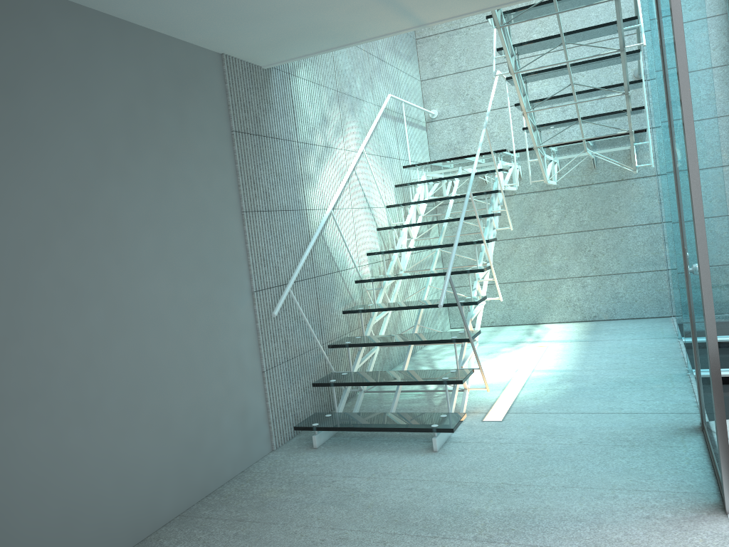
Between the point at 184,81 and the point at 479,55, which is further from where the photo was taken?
the point at 479,55

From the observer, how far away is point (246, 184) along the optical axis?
319cm

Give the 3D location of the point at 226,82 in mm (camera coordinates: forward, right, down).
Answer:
(3130, -687, -836)

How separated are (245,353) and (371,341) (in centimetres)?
78

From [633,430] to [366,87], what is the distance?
3080mm

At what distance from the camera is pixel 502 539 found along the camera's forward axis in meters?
2.03

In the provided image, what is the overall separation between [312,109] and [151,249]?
174 cm

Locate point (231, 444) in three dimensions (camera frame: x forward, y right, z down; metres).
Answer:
(2.89, -0.61, 0.89)

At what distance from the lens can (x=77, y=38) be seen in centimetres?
231

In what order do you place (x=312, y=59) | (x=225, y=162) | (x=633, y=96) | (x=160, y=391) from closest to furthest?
(x=160, y=391)
(x=225, y=162)
(x=312, y=59)
(x=633, y=96)

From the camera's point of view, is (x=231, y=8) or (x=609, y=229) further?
(x=609, y=229)

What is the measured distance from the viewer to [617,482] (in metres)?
2.34

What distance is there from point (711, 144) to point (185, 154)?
2.83 metres

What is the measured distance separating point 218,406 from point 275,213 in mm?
1084

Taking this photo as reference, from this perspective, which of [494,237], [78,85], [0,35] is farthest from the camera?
[494,237]

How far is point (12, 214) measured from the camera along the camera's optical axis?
2.00m

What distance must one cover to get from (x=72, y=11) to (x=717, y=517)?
2.80 m

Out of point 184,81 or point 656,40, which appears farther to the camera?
point 656,40

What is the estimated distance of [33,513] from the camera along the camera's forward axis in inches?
77.2

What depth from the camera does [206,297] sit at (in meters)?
2.84

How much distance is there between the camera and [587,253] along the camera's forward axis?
18.4 ft

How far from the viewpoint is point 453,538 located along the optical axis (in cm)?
207

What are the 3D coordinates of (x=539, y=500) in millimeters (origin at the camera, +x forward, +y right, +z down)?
(2272, 632, 895)
